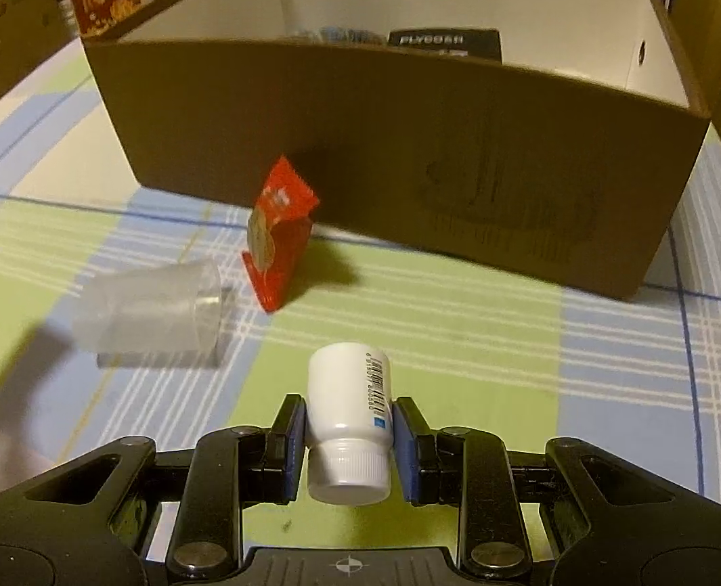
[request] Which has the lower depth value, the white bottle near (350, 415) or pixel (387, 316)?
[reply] the white bottle near (350, 415)
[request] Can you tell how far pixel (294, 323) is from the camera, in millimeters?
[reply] 260 millimeters
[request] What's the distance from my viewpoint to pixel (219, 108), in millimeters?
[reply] 257 millimeters
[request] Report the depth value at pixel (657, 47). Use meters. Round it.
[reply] 0.26 meters
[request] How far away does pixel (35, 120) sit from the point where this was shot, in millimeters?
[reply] 446 millimeters
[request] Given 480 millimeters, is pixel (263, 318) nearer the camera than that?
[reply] yes
